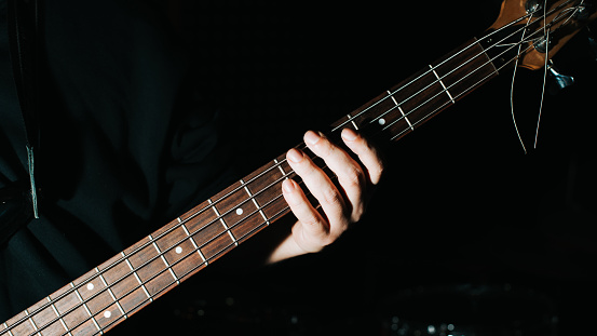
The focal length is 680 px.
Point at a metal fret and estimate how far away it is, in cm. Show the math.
Pixel: (110, 290)
Edge pixels: (96, 267), (124, 318)
Size in the image = sqrt((124 - 96)^2 + (318 - 267)^2) = 58 px
Physical size: about 5.3 cm
Depth = focal length * physical size / size in the image = 680 * 5.3 / 58 = 62.1 cm
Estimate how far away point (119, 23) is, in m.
0.711
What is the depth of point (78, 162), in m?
0.686
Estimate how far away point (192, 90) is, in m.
0.747
